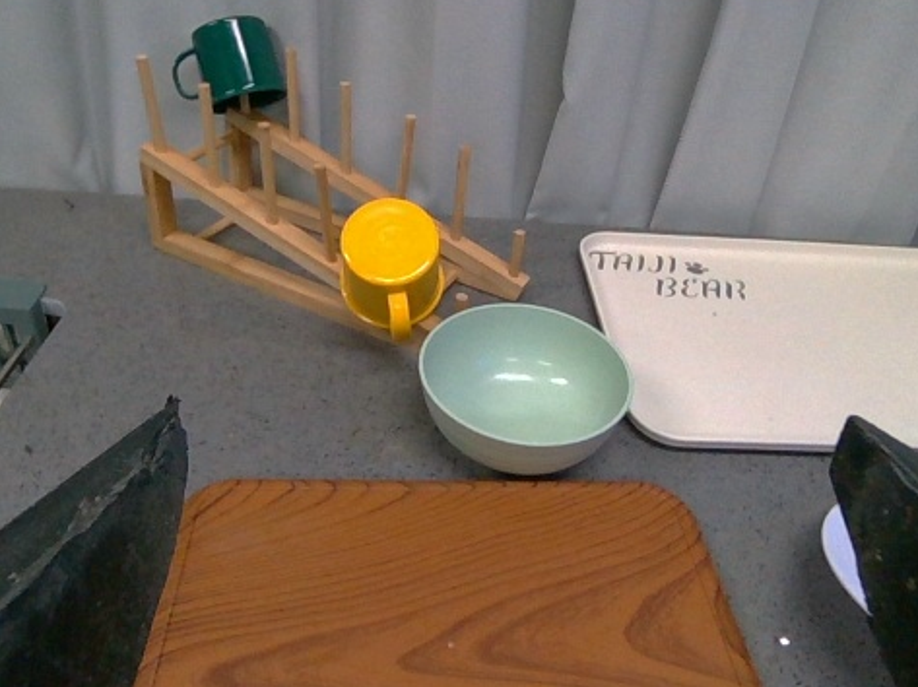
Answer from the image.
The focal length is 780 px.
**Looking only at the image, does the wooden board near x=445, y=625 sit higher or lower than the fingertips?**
lower

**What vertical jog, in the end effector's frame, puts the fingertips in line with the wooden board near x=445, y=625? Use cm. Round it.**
down by 27 cm

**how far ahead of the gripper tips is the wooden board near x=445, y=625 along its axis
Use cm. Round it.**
roughly 18 cm

